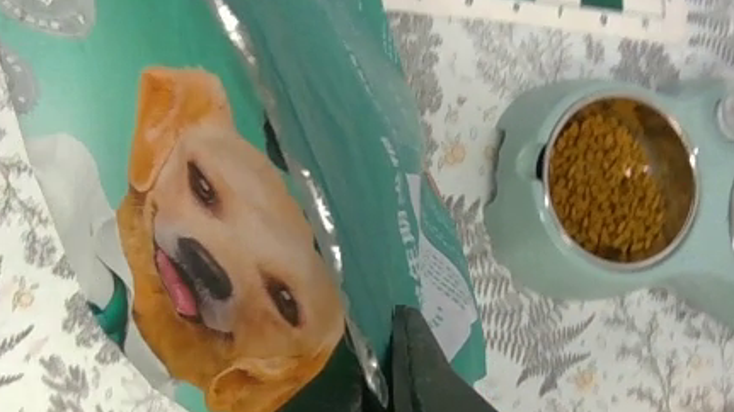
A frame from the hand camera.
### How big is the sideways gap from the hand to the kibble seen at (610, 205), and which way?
15.1 cm right

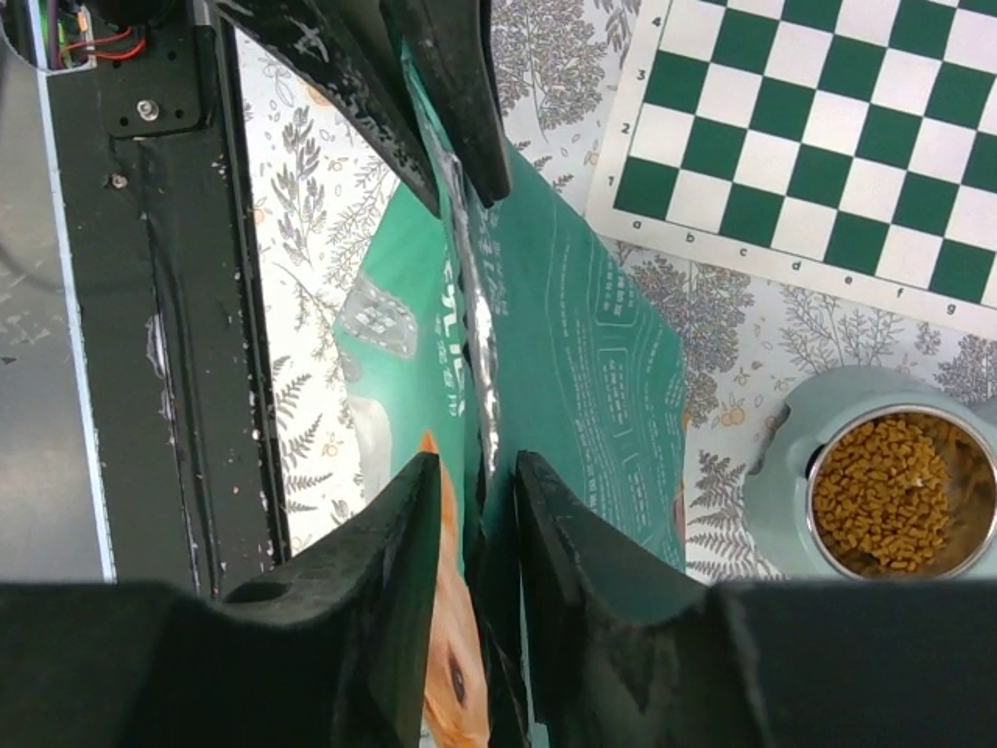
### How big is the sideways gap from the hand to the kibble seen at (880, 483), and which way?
26.3 cm right

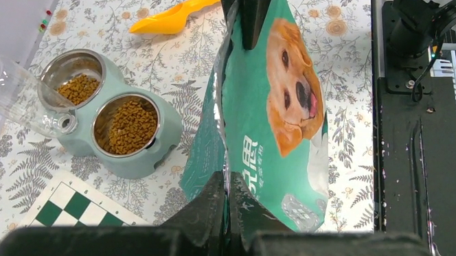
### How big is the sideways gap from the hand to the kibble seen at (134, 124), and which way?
17.0 cm left

